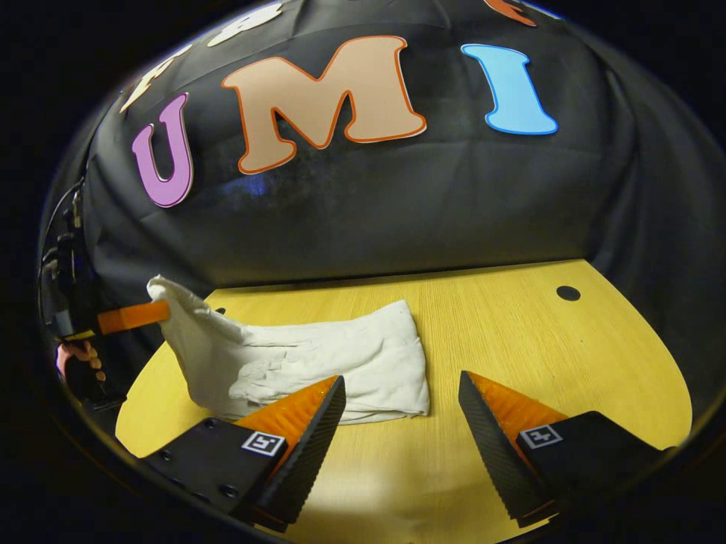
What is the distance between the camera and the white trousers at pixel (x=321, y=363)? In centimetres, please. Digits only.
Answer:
35.7
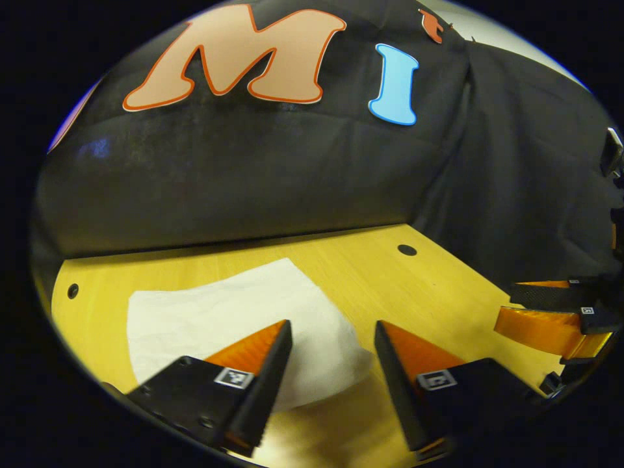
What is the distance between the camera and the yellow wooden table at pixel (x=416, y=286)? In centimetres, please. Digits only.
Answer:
35.7
